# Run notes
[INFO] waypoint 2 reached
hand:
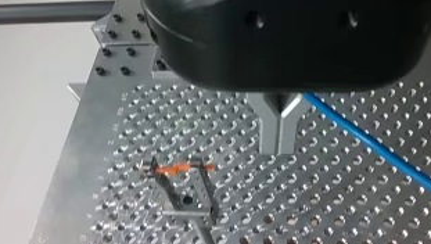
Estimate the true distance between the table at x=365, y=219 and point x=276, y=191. 7.9 centimeters.
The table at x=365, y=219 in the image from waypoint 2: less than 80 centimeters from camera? Yes.
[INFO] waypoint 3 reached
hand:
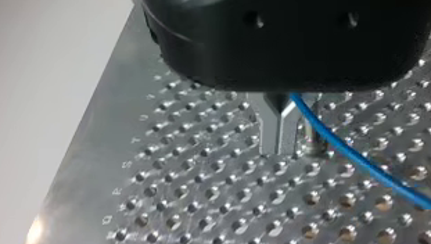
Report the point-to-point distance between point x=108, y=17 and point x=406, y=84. 33.9 centimeters.
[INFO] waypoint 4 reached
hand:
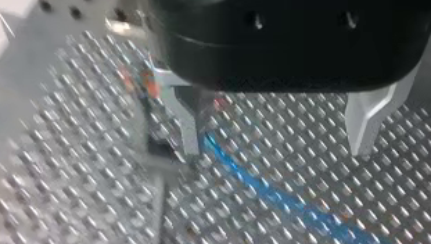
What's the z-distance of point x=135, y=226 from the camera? 30.7 centimeters.
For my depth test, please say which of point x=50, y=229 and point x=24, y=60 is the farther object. Point x=24, y=60.
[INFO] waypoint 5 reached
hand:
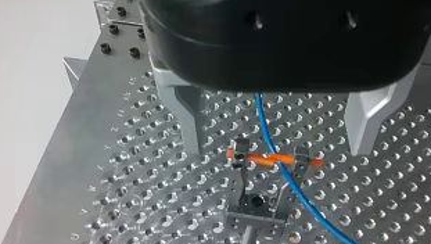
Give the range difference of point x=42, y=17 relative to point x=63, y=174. 30.0 centimeters.
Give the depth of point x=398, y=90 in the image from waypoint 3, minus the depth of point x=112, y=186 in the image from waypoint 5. -7.1 centimeters.
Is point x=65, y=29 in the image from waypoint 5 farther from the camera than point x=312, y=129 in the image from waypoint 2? Yes.
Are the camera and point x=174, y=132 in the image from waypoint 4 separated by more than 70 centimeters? No.
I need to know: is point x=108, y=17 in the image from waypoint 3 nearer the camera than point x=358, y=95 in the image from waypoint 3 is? No.
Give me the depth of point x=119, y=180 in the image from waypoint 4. 32.6 centimeters.
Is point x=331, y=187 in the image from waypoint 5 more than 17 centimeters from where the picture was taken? Yes.
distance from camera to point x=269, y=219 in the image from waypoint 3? 24.0 centimeters.
